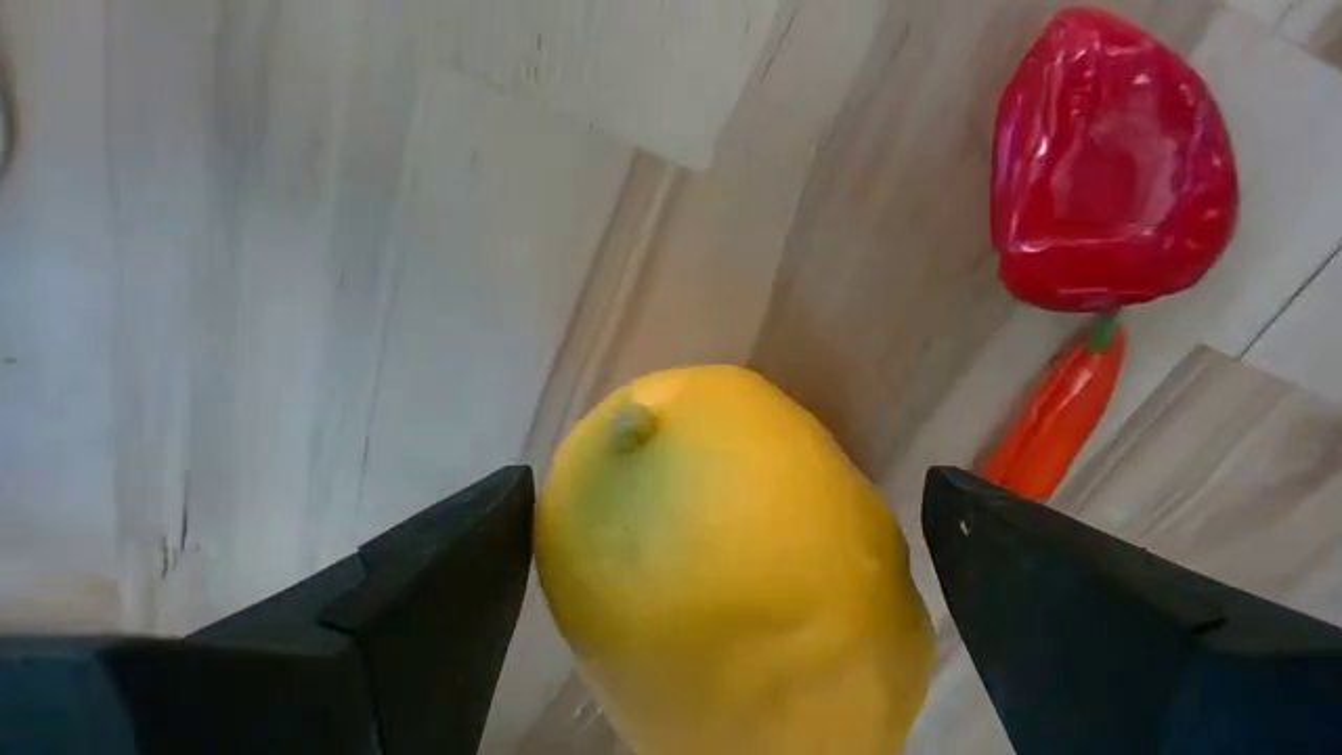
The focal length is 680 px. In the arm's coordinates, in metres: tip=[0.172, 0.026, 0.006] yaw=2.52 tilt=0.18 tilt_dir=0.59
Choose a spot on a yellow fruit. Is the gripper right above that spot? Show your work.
Yellow fruit: at (730, 567)
Going straight down, the gripper lands at: (738, 501)
Error right in the picture: about -0.002 m
Error up in the picture: about 0.002 m
Picture right, in the arm's axes = (cos(yaw), sin(yaw)) = (cos(2.52), sin(2.52)) = (-0.813, 0.582)
Picture up, in the arm's axes = (-sin(yaw), cos(yaw)) = (-0.582, -0.813)
Move = error right * picture right + error up * picture up = -0.002 * (-0.813, 0.582) + 0.002 * (-0.582, -0.813) = (0.000, -0.003) m
Goal = tip + move = (0.172, 0.026) + (0.000, -0.003) = (0.172, 0.023) m
Length of the move = sqrt(0.000^2 + (-0.003)^2) = 0.003 m
Lined up (within 0.02 m)? 0.003 < 0.02, so yes
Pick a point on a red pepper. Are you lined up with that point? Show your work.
Red pepper: at (1110, 162)
Going straight down, the gripper lands at: (738, 501)
Error right in the picture: about 0.045 m
Error up in the picture: about 0.052 m
Picture right, in the arm's axes = (cos(yaw), sin(yaw)) = (cos(2.52), sin(2.52)) = (-0.813, 0.582)
Picture up, in the arm's axes = (-sin(yaw), cos(yaw)) = (-0.582, -0.813)
Move = error right * picture right + error up * picture up = 0.045 * (-0.813, 0.582) + 0.052 * (-0.582, -0.813) = (-0.067, -0.016) m
Goal = tip + move = (0.172, 0.026) + (-0.067, -0.016) = (0.105, 0.010) m
Length of the move = sqrt((-0.067)^2 + (-0.016)^2) = 0.069 m
Lined up (within 0.02 m)? 0.069 >= 0.02, so no
